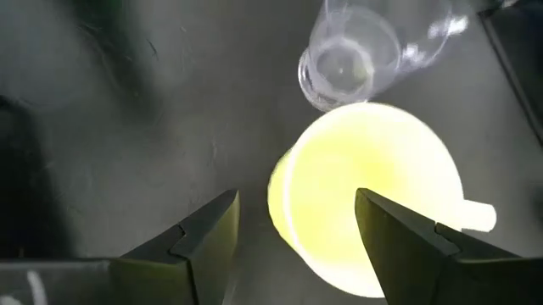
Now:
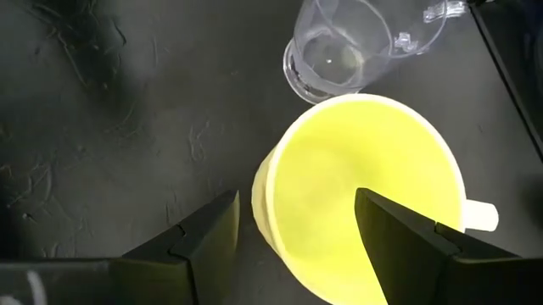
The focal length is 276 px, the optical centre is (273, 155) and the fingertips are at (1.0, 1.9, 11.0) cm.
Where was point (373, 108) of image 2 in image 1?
[380, 116]
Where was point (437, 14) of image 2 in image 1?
[440, 31]
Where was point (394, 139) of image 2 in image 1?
[399, 146]
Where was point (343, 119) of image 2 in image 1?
[351, 128]
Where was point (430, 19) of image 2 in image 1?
[434, 35]
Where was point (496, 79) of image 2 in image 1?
[505, 86]
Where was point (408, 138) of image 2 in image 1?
[411, 145]
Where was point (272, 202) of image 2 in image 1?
[288, 200]
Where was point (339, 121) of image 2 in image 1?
[348, 129]
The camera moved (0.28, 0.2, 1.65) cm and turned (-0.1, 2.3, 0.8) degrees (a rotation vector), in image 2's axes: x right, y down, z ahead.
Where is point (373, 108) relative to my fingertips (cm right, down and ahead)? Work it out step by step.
Same point in image 1: (380, 116)
Lens distortion: small
Corrected for the turn = (380, 116) rotated by (0.1, -2.3, -0.8) degrees = (367, 115)
Shift in y = 115 - 108 = 7 px, too small to triangulate
Depth ≈ 11.8 cm
Right of the camera = (x - centre x) × depth / focal length = (373 - 273) × 11.8 / 276 = 4.3 cm
Down from the camera = (y - centre y) × depth / focal length = (108 - 155) × 11.8 / 276 = -2.0 cm
Offset = (right, down, depth) - fingertips = (4.3, -2.0, 11.8) - (1.0, 1.9, 11.0) = (3.3, -3.9, 0.8) cm
Would the fingertips close on that exact spot? no
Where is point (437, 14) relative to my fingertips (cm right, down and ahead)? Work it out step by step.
Same point in image 1: (440, 31)
Lens distortion: small
Corrected for the turn = (440, 31) rotated by (0.1, -2.3, -0.8) degrees = (424, 31)
Shift in y = 31 - 14 = 17 px
Pixels from centre = 31 - 155 = -124 px
Depth = (focal length × move down - pixels from centre × move ahead) / shift = (276 × 0.2 - (-124) × 1.65) / 17 = (55.2 - (-204.6)) / 17 = 259.8 / 17 = 15.3 cm
Right of the camera = (x - centre x) × depth / focal length = (437 - 273) × 15.3 / 276 = 9.1 cm
Down from the camera = (y - centre y) × depth / focal length = (14 - 155) × 15.3 / 276 = -7.8 cm
Offset = (right, down, depth) - fingertips = (9.1, -7.8, 15.3) - (1.0, 1.9, 11.0) = (8.1, -9.7, 4.3) cm
Would the fingertips close on that exact spot? no
